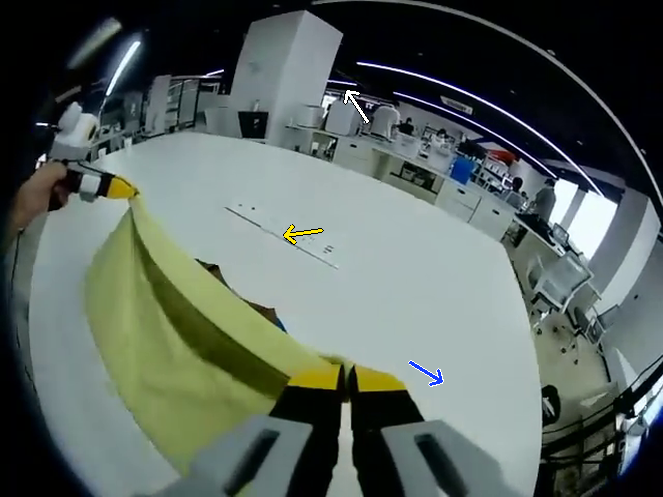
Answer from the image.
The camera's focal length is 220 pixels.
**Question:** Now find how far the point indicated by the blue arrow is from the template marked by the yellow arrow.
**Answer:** 34.9 cm

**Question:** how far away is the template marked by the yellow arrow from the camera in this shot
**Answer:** 39.1 cm

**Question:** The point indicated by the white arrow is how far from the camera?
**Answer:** 474.8 cm

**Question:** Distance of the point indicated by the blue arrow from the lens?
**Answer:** 22.8 cm

